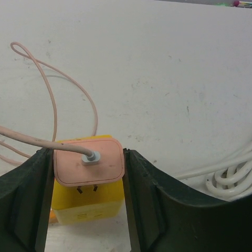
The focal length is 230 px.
Tell me: the spot at (x=175, y=198) or the pink plug at pixel (x=87, y=169), which is nearer the camera? spot at (x=175, y=198)
Can you estimate how far the spot at (x=131, y=28) is from the pink plug at pixel (x=87, y=169)? Use metres. Just the number. 0.362
Taking depth into account, what's the distance between the spot at (x=231, y=111) and the spot at (x=149, y=77)? Use metres. Just the number. 0.130
camera to the spot at (x=225, y=168) longer than camera to the spot at (x=91, y=142)? Reply YES or NO. YES
From where this photo was taken, how far away is the spot at (x=78, y=129)? Use metres. Just the number. 0.301
